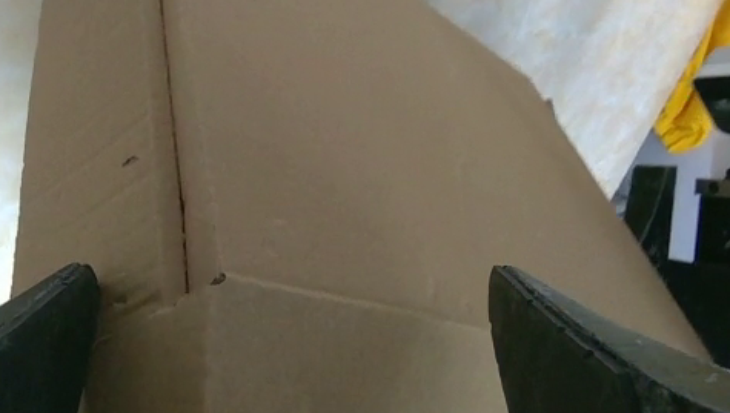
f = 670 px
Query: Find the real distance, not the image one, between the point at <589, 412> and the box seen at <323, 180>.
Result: 3.2 in
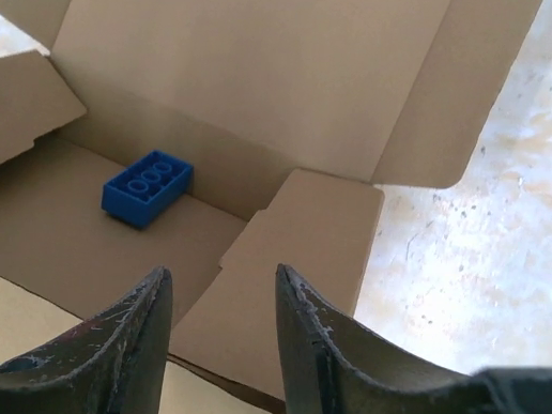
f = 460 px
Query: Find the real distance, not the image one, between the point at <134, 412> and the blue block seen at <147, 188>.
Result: 8.6 in
